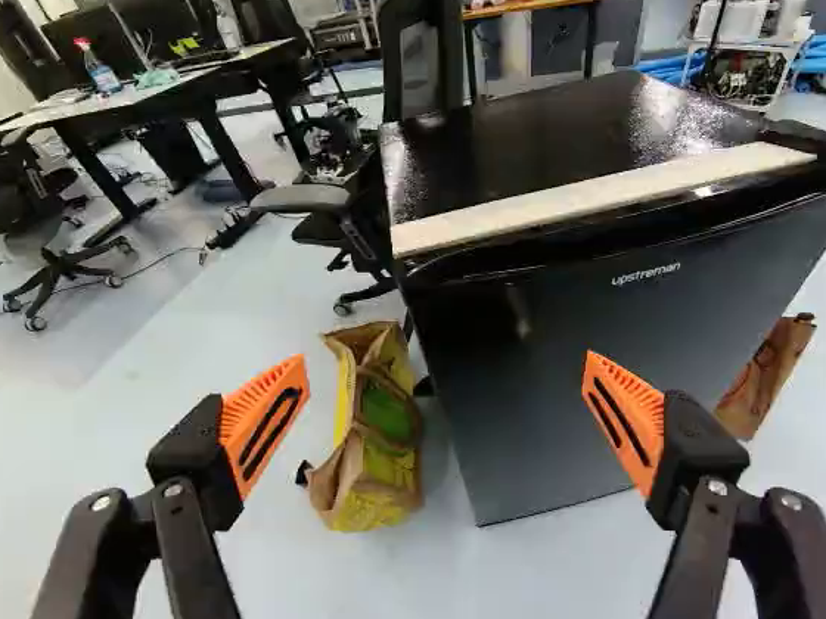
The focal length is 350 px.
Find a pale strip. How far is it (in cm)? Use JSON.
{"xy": [484, 220], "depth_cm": 33.5}
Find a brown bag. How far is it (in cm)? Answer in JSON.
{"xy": [744, 407], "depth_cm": 84.5}
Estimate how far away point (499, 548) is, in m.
0.787
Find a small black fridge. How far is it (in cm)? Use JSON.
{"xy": [668, 282], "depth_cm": 35.4}
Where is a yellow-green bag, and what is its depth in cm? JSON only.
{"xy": [366, 488], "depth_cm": 76.6}
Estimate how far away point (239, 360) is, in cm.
132.9
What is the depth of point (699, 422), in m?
0.121
